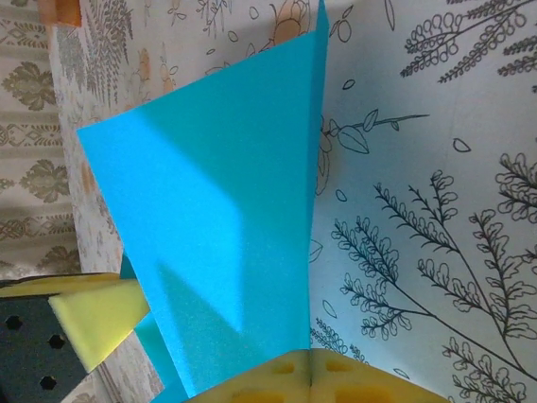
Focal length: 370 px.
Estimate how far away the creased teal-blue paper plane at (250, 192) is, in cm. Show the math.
Actual span: about 7.4 cm
Opposite edges: (203, 79), (309, 331)
Span in pixels = sqrt((309 - 203)^2 + (331 - 79)^2) = 273 px
Depth = focal length * actual span / span in pixels = 370 * 7.4 / 273 = 10.0 cm
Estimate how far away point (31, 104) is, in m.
0.546
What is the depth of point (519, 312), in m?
0.072
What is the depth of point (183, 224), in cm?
11.1
